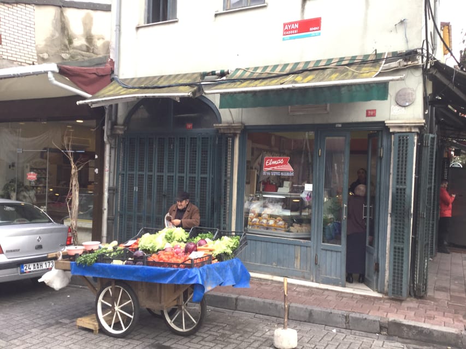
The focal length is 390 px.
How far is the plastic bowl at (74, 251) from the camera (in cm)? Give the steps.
Edge pixels: (65, 250), (84, 250)
Physical size ≈ 23.0 cm
Size in pixels = 84 - 65 = 19 px
Depth = focal length · physical size / size in pixels = 390 · 23.0 / 19 = 472.1 cm
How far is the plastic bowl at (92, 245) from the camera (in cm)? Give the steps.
Edge pixels: (82, 245), (100, 243)
Physical size ≈ 22.5 cm
Size in pixels = √((100 - 82)² + (245 - 243)²) = 18 px
Depth = focal length · physical size / size in pixels = 390 · 22.5 / 18 = 487.5 cm
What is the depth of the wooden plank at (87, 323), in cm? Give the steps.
Edge pixels: (76, 323), (98, 324)
Physical size ≈ 27.5 cm
Size in pixels = √((98 - 76)² + (324 - 323)²) = 22 px
Depth = focal length · physical size / size in pixels = 390 · 27.5 / 22 = 487.5 cm
